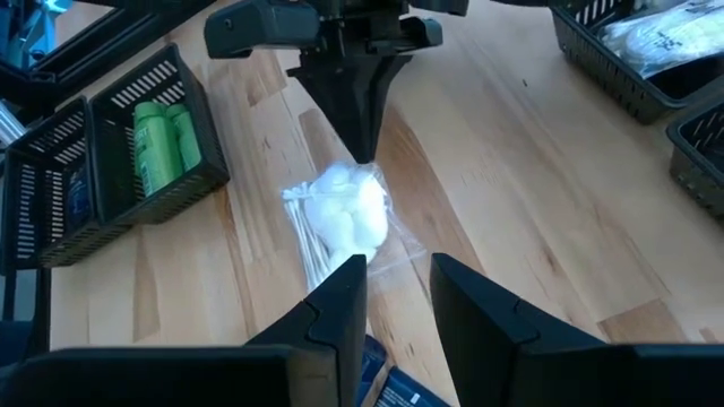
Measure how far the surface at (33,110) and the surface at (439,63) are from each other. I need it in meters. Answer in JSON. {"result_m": 0.523}
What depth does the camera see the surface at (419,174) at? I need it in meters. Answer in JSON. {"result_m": 0.284}
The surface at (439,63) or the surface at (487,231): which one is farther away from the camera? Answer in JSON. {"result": "surface at (439,63)"}
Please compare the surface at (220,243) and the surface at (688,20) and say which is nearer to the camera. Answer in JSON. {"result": "surface at (688,20)"}
